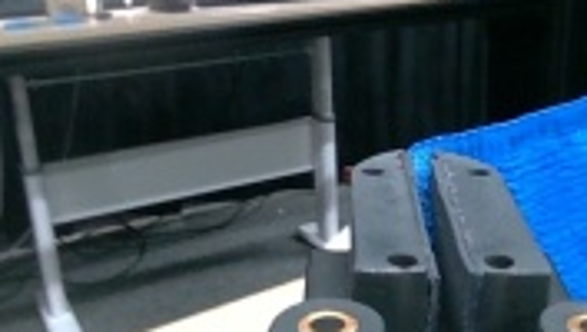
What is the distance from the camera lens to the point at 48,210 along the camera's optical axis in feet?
5.43

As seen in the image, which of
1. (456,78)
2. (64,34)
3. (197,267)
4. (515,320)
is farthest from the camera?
(456,78)

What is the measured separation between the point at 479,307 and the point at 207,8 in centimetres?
140.9

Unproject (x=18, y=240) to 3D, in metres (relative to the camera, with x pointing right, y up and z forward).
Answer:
(-0.746, -0.204, 2.026)

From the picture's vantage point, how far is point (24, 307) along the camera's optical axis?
182.7 centimetres

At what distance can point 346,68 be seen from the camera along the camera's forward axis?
2.45 metres

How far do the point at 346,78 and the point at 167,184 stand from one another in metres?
0.88

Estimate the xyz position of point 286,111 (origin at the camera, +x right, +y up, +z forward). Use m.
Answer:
(-0.016, 0.179, 2.374)

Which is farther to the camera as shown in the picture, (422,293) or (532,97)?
(532,97)

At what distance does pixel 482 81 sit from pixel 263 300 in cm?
230.1

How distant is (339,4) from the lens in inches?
56.13

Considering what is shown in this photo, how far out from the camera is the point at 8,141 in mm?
1943

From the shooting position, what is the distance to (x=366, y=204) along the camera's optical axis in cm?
9.8

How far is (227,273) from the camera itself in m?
1.96

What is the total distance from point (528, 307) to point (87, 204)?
174.1 cm

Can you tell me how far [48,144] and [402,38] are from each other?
1248 millimetres

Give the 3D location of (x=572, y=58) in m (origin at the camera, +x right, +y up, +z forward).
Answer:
(0.605, 0.234, 1.517)

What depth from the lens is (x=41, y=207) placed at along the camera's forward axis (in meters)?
1.64

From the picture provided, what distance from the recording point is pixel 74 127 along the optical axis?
2.03 m

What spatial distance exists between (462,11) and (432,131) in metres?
1.34

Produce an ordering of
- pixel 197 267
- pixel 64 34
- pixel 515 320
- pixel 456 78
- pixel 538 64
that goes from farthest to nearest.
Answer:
1. pixel 456 78
2. pixel 197 267
3. pixel 538 64
4. pixel 64 34
5. pixel 515 320

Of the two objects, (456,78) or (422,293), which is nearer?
(422,293)

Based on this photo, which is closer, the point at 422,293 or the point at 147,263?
the point at 422,293
